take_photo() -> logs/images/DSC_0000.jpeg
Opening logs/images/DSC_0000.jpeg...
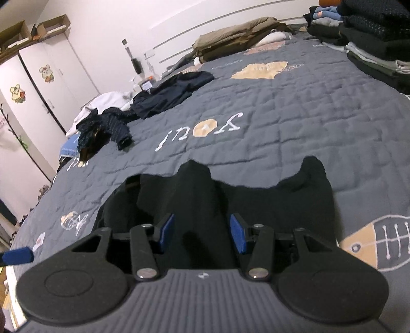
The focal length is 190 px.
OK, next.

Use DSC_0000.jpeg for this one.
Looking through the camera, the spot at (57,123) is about 65.3 inches away.
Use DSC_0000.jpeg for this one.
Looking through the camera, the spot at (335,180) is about 7.0 inches away.
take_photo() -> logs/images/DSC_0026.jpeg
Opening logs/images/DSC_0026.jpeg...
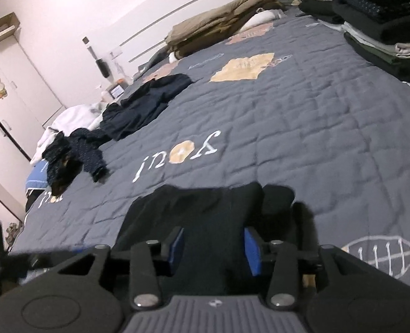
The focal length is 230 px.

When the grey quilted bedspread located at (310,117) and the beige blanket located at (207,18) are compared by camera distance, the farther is the beige blanket.
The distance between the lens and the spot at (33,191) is 40.4 inches.
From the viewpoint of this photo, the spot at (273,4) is 43.4 inches away.
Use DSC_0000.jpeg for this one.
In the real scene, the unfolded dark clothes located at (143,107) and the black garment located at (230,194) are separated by 24.7 inches, point to point.
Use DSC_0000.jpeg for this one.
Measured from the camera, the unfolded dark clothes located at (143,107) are 27.3 inches away.
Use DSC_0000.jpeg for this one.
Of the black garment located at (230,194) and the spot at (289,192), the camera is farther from the black garment located at (230,194).
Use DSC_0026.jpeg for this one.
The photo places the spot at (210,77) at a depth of 29.9 inches.
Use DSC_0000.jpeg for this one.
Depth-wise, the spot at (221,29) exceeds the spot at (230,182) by 31.7 inches.
